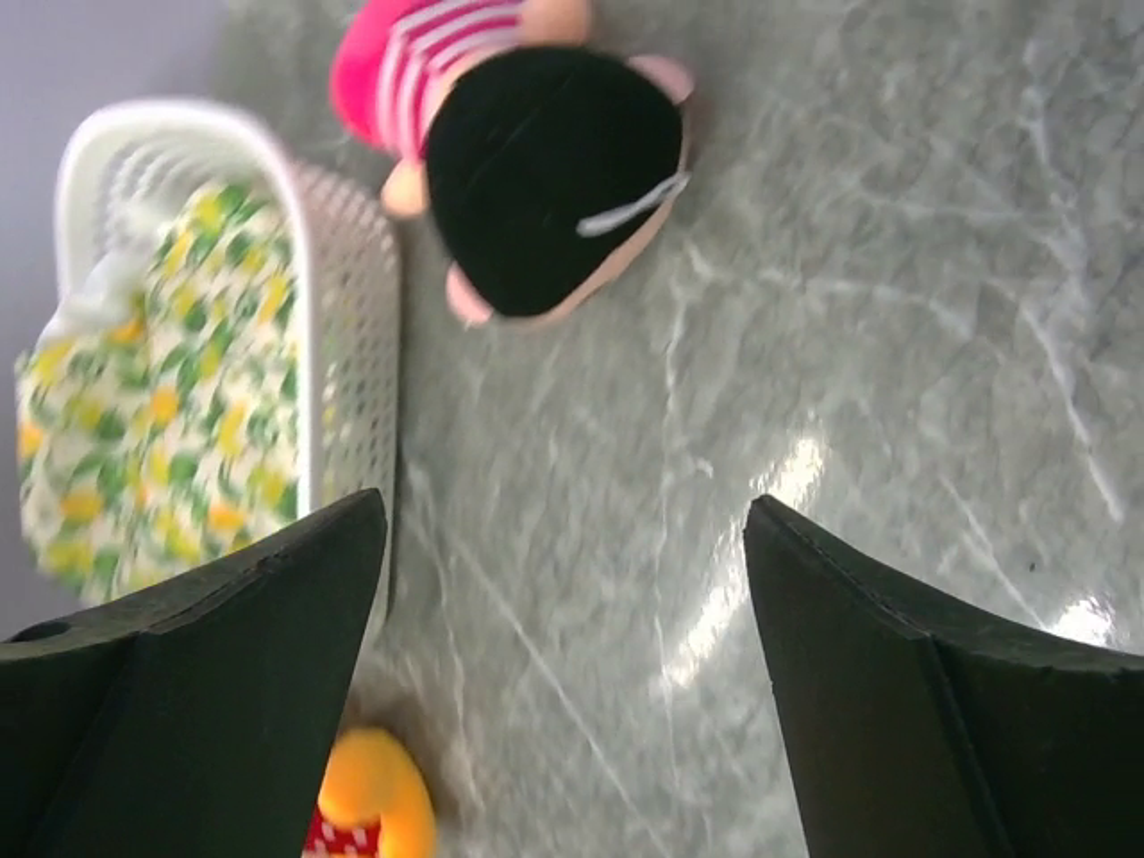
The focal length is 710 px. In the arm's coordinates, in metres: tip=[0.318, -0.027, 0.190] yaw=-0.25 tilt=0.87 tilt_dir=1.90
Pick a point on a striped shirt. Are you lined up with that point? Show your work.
Striped shirt: pixel (435, 34)
Going straight down, the gripper lands at: (809, 405)
Error right in the picture: about -0.136 m
Error up in the picture: about 0.150 m
Picture right, in the arm's axes = (cos(yaw), sin(yaw)) = (cos(-0.25), sin(-0.25)) = (0.969, -0.247)
Picture up, in the arm's axes = (-sin(yaw), cos(yaw)) = (0.247, 0.969)
Move = error right * picture right + error up * picture up = -0.136 * (0.969, -0.247) + 0.150 * (0.247, 0.969) = (-0.095, 0.179) m
Target = tip + move = (0.318, -0.027) + (-0.095, 0.179) = (0.223, 0.152) m
Distance to move = sqrt((-0.095)^2 + 0.179^2) = 0.203 m
Lined up (within 0.02 m)? 0.203 >= 0.02, so no
